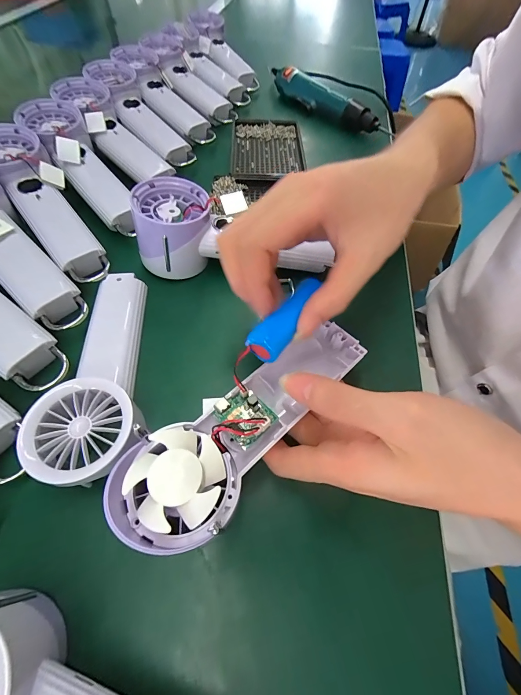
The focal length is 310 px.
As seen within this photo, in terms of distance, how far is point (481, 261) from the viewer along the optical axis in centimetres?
26.1

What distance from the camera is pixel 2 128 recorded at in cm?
29.7

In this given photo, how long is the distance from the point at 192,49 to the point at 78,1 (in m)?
0.78

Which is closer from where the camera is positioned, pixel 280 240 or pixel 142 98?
pixel 280 240

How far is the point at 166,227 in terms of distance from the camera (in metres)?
0.23

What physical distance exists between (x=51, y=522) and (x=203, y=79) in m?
0.59

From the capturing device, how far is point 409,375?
0.25m

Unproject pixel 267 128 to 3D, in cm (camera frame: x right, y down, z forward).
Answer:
(0.9, -29.8, 42.0)

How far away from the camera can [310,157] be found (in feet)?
1.62

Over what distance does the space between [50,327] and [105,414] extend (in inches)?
3.79

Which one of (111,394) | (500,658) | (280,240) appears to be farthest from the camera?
(500,658)

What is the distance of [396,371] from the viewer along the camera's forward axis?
0.26 m

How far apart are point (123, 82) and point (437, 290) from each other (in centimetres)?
46.0

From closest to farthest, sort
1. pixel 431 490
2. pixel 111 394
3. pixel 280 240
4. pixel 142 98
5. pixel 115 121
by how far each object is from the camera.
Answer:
pixel 431 490 < pixel 280 240 < pixel 111 394 < pixel 115 121 < pixel 142 98

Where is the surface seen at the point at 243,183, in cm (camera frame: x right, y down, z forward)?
(-1.8, -18.3, 34.5)

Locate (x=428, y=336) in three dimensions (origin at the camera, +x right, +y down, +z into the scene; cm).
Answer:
(18.8, -1.3, 34.3)

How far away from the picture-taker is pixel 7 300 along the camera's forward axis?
0.776 feet

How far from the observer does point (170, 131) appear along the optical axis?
39.9cm

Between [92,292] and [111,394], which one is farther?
[92,292]

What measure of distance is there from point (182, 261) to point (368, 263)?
0.526 ft

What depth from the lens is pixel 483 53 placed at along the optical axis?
0.907ft

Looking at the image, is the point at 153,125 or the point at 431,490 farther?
the point at 153,125

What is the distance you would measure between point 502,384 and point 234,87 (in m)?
0.55
